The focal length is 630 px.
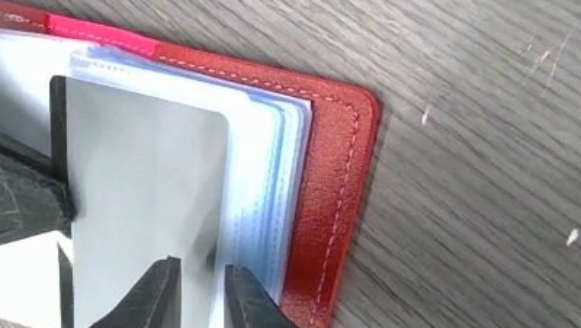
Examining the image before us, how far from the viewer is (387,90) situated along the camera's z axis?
0.134 m

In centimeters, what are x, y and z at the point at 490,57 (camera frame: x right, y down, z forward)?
(3.6, -1.9, 12.2)

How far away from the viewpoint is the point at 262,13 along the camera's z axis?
14.7 cm

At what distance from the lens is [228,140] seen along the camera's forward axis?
14.4 centimetres

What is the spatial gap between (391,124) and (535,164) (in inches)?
1.12

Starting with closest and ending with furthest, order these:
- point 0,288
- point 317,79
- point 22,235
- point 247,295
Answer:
point 247,295
point 317,79
point 22,235
point 0,288

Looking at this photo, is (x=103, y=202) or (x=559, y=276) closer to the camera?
(x=559, y=276)

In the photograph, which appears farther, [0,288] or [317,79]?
[0,288]

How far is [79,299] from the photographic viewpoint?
0.178 meters

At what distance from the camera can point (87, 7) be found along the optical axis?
17.8 centimetres

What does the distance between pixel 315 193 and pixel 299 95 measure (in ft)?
0.073

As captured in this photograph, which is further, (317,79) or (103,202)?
(103,202)

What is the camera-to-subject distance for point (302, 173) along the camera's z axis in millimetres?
144

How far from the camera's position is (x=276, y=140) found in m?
0.139

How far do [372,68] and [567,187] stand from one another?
43 millimetres

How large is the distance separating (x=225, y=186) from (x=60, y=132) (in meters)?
0.053

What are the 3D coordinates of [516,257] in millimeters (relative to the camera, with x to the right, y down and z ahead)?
(42, 18, 124)

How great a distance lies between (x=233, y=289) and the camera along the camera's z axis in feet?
0.405

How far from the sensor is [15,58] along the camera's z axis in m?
0.171

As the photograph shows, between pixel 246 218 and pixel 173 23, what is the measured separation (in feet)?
0.179

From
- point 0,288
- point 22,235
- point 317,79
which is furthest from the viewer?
point 0,288

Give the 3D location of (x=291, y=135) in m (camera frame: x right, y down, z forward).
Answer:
(0.000, -0.006, 0.139)
